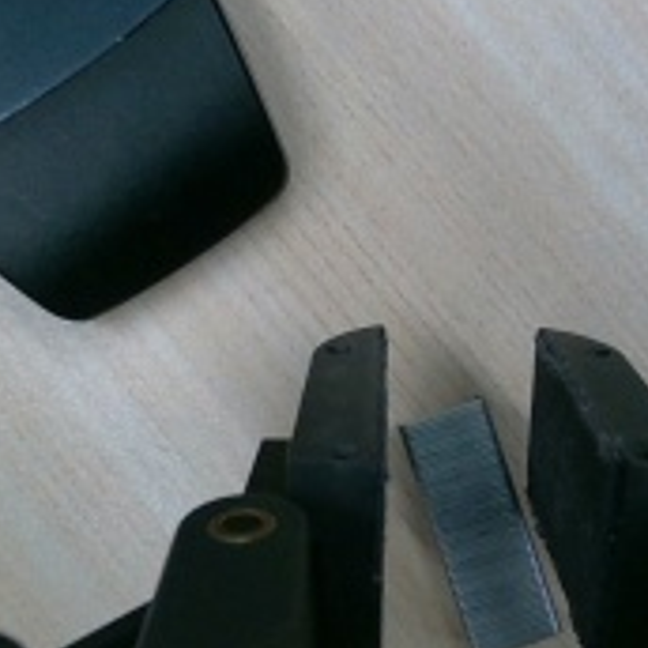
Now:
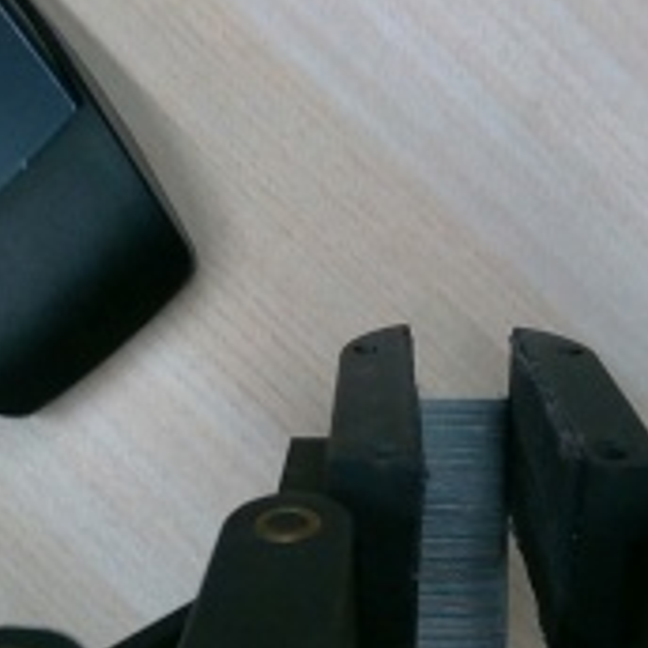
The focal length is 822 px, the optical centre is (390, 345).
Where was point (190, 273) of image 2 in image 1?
[279, 187]
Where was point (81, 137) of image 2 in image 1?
[186, 15]
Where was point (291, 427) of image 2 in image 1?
hidden
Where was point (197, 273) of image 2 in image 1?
[286, 188]
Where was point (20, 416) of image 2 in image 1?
[76, 319]
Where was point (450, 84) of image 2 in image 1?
[586, 17]
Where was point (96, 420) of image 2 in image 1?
[157, 333]
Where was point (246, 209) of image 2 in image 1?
[346, 125]
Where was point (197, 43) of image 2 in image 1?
out of view
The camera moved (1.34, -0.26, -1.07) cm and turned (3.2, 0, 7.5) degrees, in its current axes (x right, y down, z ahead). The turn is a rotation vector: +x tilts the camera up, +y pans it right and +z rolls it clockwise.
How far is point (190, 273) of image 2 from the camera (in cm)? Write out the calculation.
Same point in image 1: (279, 187)
Lens distortion: small
Without the rotation = (279, 187) rotated by (-3.2, 0, -7.5) degrees = (263, 250)
Disparity in x = 263 - 190 = 73 px
Pixels from centre = 263 - 390 = -127 px
Depth = (focal length * move right - pixels from centre * move ahead) / disparity = (822 * 1.34 - (-127) * (-1.07)) / 73 = (1101.48 - 135.89) / 73 = 965.59 / 73 = 13.2 cm
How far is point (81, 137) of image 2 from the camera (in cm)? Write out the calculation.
Same point in image 1: (186, 15)
Lens distortion: small
Without the rotation = (186, 15) rotated by (-3.2, 0, -7.5) degrees = (152, 96)
Disparity in x = 152 - 81 = 71 px
Pixels from centre = 152 - 390 = -238 px
Depth = (focal length * move right - pixels from centre * move ahead) / disparity = (822 * 1.34 - (-238) * (-1.07)) / 71 = (1101.48 - 254.66) / 71 = 846.82 / 71 = 11.9 cm
